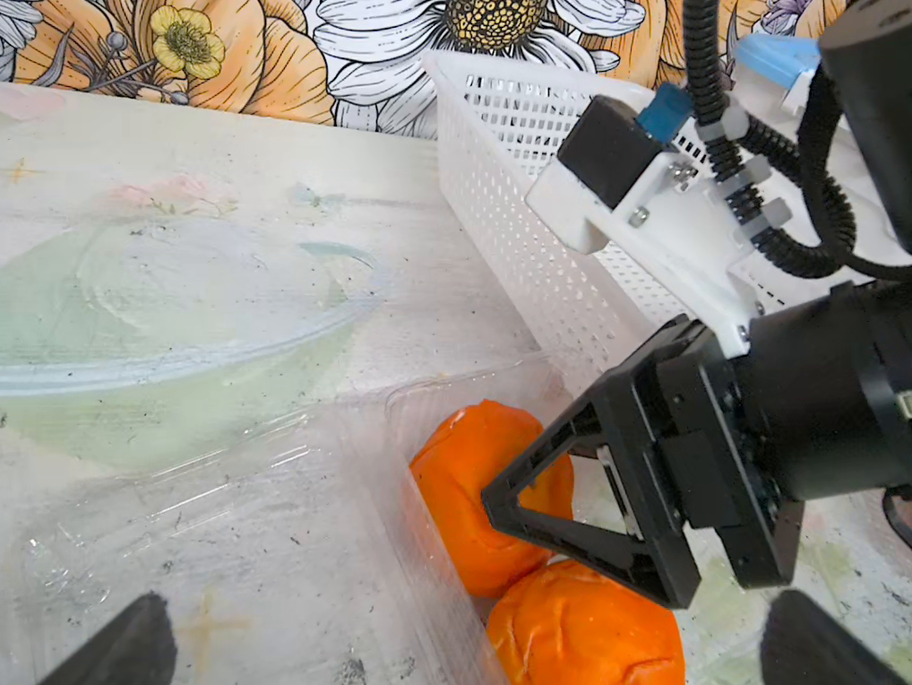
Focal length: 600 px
Query: From the tips of the fingers, how far is it to the orange near <587, 645>?
Result: 13.1 centimetres
